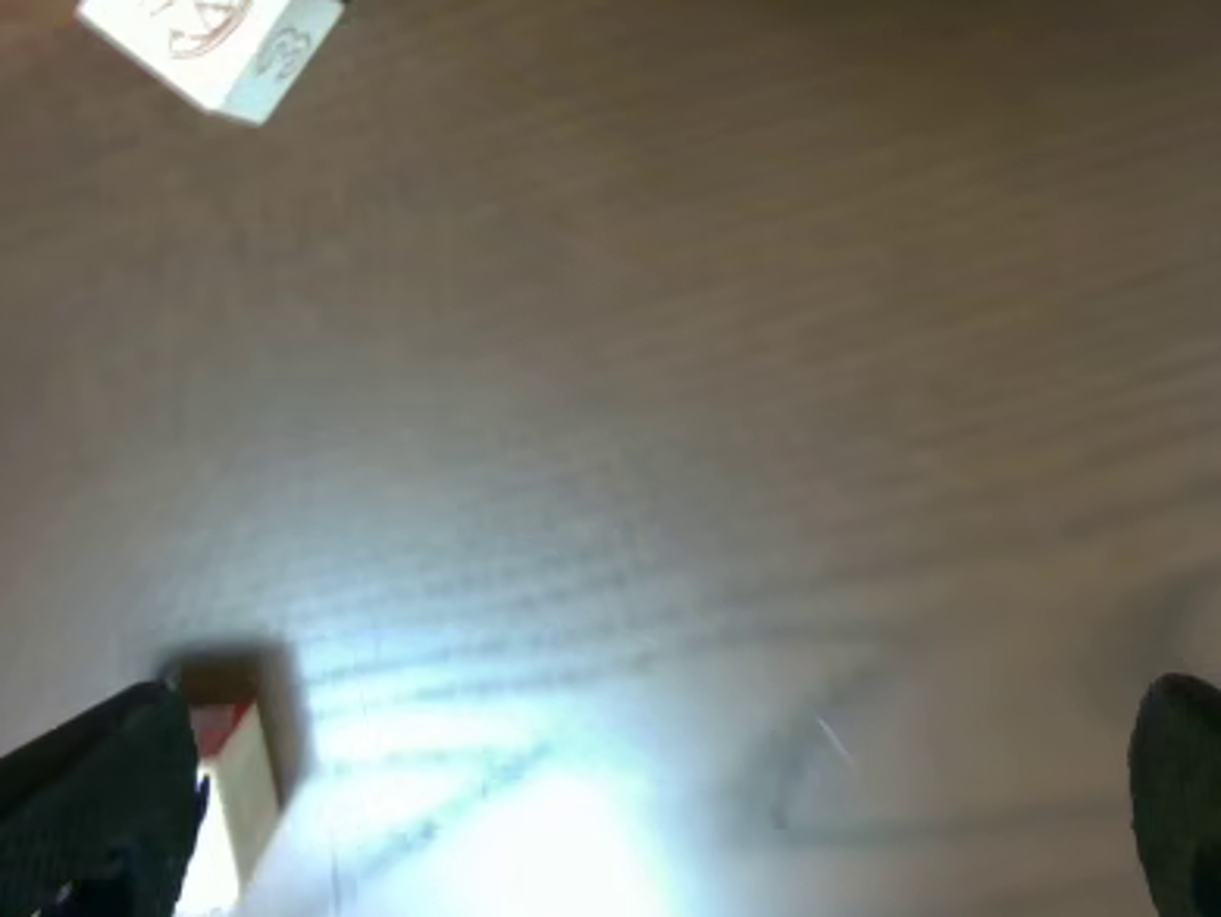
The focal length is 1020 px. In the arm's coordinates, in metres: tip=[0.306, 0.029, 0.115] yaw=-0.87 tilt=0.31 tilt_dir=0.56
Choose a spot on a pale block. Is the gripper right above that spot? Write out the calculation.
Pale block: at (201, 1)
Where the gripper would land: (624, 471)
Offset right in the picture ~ -0.075 m
Offset up in the picture ~ 0.092 m
Picture right, in the arm's axes = (cos(yaw), sin(yaw)) = (cos(-0.87), sin(-0.87)) = (0.645, -0.764)
Picture up, in the arm's axes = (-sin(yaw), cos(yaw)) = (0.764, 0.645)
Move = offset right * picture right + offset up * picture up = -0.075 * (0.645, -0.764) + 0.092 * (0.764, 0.645) = (0.022, 0.117) m
Goal = tip + move = (0.306, 0.029) + (0.022, 0.117) = (0.328, 0.146) m
Distance to move = sqrt(0.022**2 + 0.117**2) = 0.119 m
Lined up (within 0.02 m)? 0.119 >= 0.02, so no
